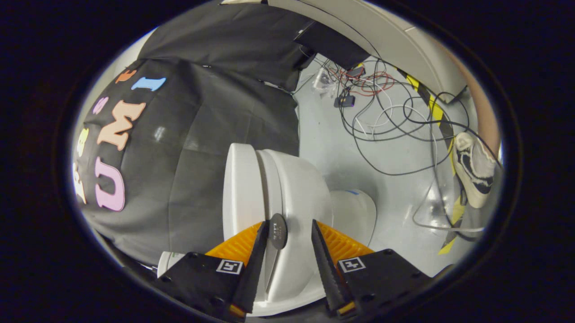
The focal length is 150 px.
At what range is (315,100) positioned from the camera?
0.754 m

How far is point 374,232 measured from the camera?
0.347 meters

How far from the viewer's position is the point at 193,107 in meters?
0.605

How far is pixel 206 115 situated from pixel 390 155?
840mm

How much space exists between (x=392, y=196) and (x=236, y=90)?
3.173 feet

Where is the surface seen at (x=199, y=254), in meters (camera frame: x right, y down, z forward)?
(-0.059, 0.064, 0.064)

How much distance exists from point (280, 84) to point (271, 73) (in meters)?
0.122

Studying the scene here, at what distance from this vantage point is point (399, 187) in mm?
318

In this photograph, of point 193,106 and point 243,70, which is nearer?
point 193,106

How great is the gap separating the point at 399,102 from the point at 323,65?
60.9 cm

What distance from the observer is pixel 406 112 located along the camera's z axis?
30.1 centimetres

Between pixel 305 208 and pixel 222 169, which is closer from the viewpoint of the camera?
pixel 305 208

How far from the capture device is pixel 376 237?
1.096 ft

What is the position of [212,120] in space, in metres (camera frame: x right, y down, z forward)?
(-0.414, -0.288, 0.662)

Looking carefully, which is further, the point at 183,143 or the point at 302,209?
the point at 183,143

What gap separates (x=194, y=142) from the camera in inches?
23.22

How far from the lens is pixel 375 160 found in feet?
1.327
